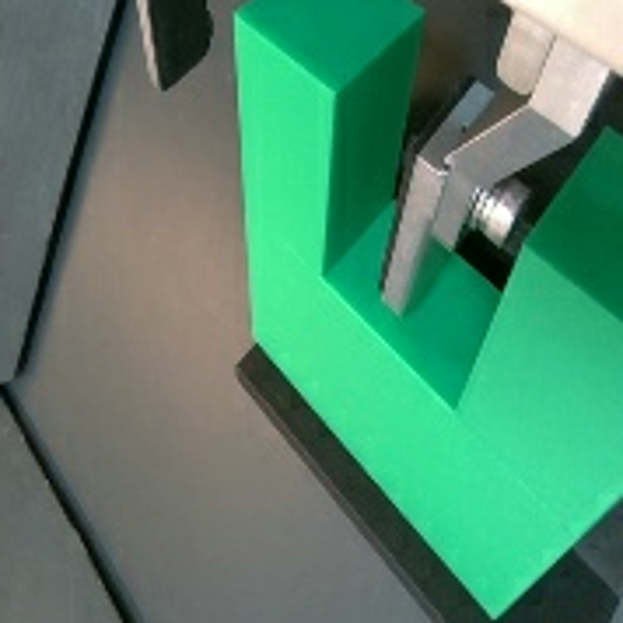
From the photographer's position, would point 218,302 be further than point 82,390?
No

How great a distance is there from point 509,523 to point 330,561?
0.105m

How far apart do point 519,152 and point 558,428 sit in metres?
0.039

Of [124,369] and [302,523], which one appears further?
[124,369]

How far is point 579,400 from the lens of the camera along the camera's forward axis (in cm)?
9.8

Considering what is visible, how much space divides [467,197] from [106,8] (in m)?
0.214

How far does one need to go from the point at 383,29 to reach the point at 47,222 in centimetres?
23.5

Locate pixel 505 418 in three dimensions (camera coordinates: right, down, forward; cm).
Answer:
(3.9, 1.6, 11.5)

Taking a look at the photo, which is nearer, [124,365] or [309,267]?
[309,267]

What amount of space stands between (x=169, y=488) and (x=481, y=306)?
0.180 metres

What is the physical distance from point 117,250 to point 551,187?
0.659ft

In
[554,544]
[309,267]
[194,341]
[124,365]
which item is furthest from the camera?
[124,365]

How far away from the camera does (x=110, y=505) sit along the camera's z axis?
0.949 feet

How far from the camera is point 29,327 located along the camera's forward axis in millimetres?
318

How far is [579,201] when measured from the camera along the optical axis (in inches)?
3.75

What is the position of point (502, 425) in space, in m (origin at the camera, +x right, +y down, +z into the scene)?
(0.039, 0.017, 0.117)

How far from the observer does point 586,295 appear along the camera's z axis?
8.7cm

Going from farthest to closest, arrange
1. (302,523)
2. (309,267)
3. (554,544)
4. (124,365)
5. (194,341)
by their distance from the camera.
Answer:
(124,365), (194,341), (302,523), (309,267), (554,544)

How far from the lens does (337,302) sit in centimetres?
14.2

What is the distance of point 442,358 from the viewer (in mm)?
134

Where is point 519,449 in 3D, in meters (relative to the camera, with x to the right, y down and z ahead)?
(0.042, 0.021, 0.117)

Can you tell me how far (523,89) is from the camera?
102mm

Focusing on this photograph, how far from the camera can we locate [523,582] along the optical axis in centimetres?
14.1
